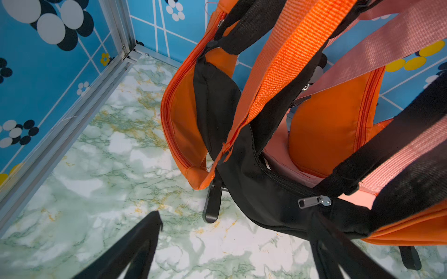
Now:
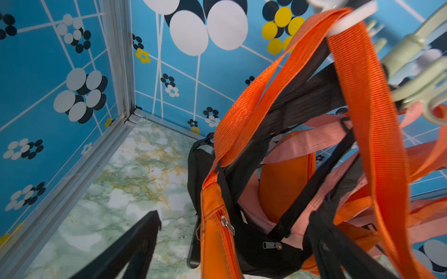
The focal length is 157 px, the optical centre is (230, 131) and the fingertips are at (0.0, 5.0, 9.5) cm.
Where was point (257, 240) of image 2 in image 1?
[292, 195]
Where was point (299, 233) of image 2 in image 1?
[369, 190]
